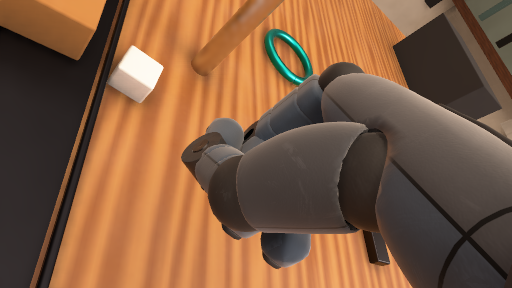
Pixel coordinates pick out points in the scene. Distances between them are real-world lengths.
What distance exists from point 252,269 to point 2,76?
8.00 inches

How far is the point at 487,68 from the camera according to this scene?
3.81 meters

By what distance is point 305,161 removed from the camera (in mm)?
76

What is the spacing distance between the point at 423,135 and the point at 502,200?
0.02 metres

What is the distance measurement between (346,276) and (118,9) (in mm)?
317

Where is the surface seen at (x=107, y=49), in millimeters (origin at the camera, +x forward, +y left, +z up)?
(246, 111, 71)

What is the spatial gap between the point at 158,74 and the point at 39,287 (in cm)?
14.9

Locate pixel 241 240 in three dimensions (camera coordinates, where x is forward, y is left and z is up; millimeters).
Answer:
(253, 11, -74)

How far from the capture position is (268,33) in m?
0.42

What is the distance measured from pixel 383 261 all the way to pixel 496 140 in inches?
13.19

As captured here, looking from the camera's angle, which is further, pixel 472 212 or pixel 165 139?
pixel 165 139

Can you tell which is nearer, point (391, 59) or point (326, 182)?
point (326, 182)

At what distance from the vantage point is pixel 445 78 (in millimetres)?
764

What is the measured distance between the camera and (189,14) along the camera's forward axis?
1.103ft

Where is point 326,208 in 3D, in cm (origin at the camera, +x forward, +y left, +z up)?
(7.3, -1.6, -1.4)

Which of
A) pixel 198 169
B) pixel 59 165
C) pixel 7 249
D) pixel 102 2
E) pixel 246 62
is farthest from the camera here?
pixel 246 62

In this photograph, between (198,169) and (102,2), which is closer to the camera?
(198,169)

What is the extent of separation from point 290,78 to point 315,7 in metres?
0.28

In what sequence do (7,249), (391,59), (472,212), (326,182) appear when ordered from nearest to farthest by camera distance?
(472,212) → (326,182) → (7,249) → (391,59)

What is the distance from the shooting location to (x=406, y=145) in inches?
2.52

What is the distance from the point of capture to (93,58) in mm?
235

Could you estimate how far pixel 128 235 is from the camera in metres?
0.20

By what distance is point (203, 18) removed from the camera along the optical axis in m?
0.35
